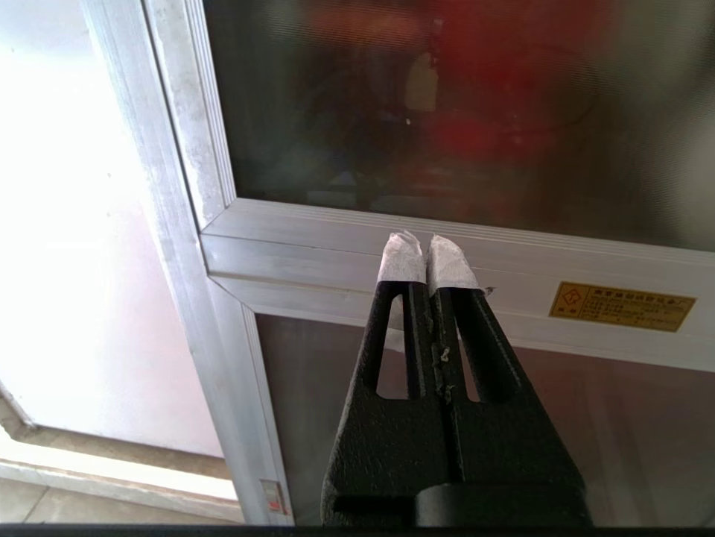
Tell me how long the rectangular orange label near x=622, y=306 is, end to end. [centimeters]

9.4 cm

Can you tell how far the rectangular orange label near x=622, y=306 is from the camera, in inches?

13.7 in

